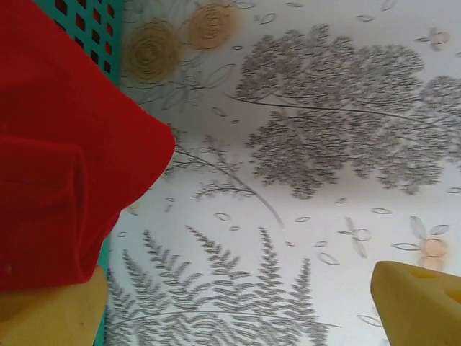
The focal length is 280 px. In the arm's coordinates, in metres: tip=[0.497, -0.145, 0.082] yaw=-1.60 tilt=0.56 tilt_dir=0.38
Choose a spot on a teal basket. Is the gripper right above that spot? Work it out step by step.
Teal basket: at (91, 21)
Where the gripper would land: (265, 242)
Gap right in the picture ≈ -0.092 m
Gap up in the picture ≈ 0.124 m
Picture right, in the arm's axes = (cos(yaw), sin(yaw)) = (cos(-1.60), sin(-1.60)) = (-0.029, -1.000)
Picture up, in the arm's axes = (-sin(yaw), cos(yaw)) = (1.000, -0.029)
Move = gap right × picture right + gap up × picture up = -0.092 × (-0.029, -1.000) + 0.124 × (1.000, -0.029) = (0.127, 0.088) m
Target = tip + move = (0.497, -0.145) + (0.127, 0.088) = (0.624, -0.057) m
Distance to move = √(0.127² + 0.088²) = 0.155 m
Lined up (within 0.02 m)? 0.155 ≥ 0.02, so no
